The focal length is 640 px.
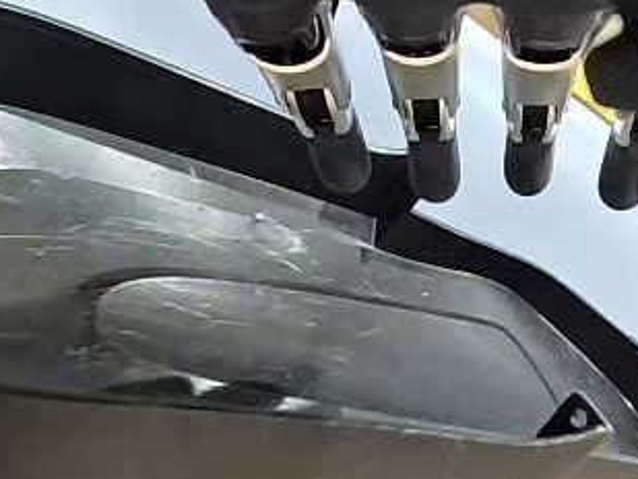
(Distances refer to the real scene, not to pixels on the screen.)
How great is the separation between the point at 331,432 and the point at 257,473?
0.054 ft

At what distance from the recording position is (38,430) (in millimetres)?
118

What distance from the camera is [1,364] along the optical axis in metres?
0.13

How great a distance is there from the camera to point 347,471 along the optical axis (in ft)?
0.45

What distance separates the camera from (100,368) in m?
0.15

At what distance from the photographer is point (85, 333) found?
5.97 inches

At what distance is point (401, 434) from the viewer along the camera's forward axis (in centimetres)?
14.3

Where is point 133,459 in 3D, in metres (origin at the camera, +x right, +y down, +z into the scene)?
(-0.033, 0.040, 0.123)

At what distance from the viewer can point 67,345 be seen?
0.481ft

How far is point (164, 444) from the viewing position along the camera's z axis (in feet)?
0.41

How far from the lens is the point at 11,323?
13.9cm

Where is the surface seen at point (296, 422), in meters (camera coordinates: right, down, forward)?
(-0.005, 0.036, 0.129)

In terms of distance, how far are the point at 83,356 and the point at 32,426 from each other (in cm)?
3.3

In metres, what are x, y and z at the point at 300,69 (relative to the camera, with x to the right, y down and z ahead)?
(-0.002, -0.031, 0.132)
